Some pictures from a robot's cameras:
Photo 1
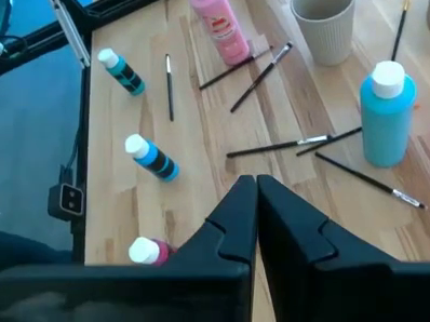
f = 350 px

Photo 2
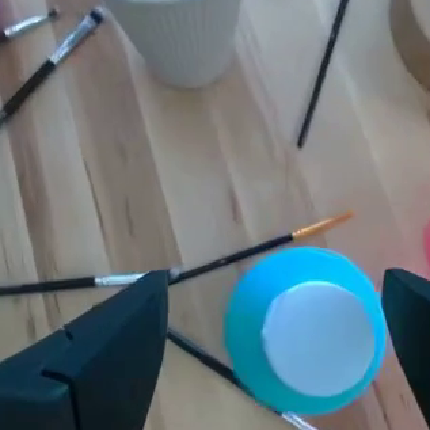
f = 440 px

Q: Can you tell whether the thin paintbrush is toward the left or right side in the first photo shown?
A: right
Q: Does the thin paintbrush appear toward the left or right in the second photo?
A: left
